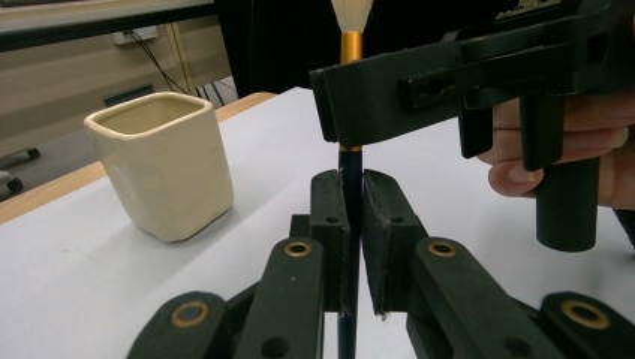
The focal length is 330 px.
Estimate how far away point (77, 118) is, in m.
1.250
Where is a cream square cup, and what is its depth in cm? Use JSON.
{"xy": [153, 133], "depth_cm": 22.9}
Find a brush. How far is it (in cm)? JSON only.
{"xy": [349, 162], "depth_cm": 9.2}
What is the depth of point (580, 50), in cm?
8.9
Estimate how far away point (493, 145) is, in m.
0.162
